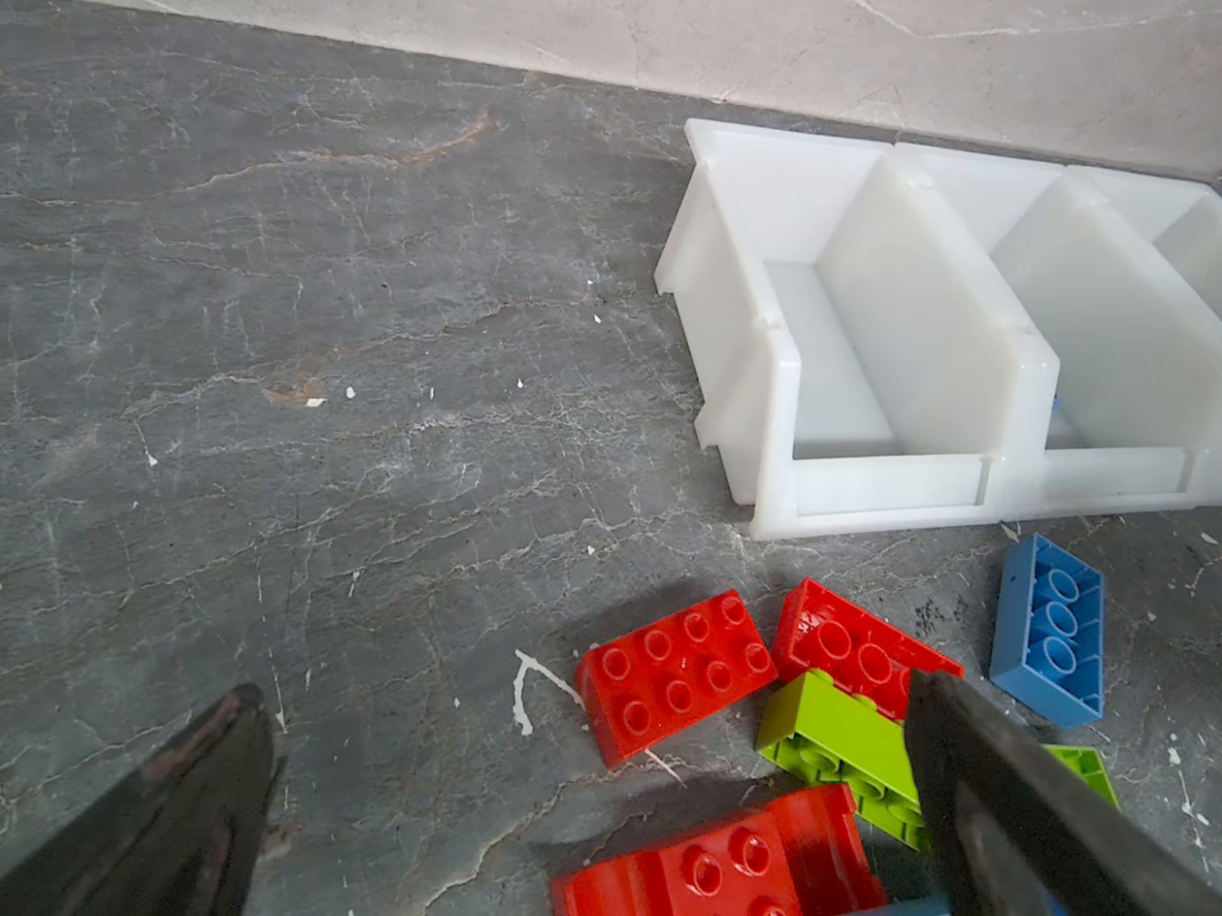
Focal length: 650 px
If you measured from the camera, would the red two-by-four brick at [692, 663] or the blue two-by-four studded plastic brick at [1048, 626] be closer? red two-by-four brick
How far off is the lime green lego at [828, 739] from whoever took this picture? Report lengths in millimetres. 205
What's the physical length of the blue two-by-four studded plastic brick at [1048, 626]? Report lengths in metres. 0.069
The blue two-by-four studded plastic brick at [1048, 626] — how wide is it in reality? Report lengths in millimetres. 43
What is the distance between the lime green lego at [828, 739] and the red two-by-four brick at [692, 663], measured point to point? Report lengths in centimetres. 4.6
